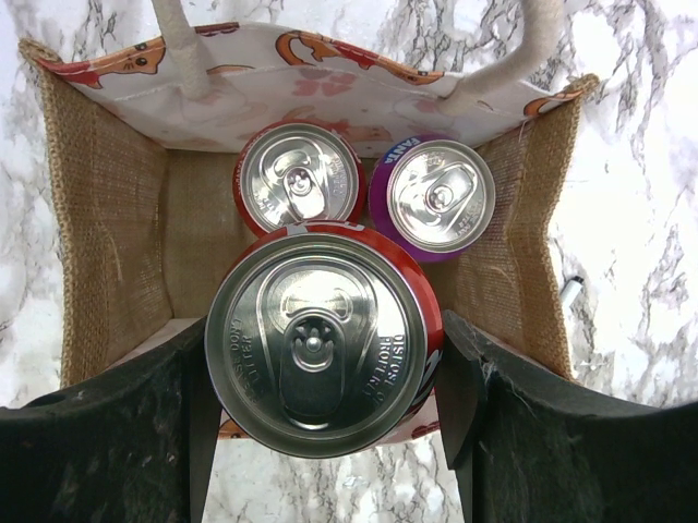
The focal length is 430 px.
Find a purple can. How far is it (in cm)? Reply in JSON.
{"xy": [432, 185], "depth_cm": 20.4}
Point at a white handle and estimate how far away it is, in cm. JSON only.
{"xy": [182, 43], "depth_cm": 15.1}
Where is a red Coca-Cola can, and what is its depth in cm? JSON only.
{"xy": [325, 329], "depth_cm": 10.2}
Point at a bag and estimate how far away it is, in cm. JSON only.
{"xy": [151, 120], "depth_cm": 20.4}
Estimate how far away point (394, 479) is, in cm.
33.8
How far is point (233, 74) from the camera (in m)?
0.18
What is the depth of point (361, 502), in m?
0.34
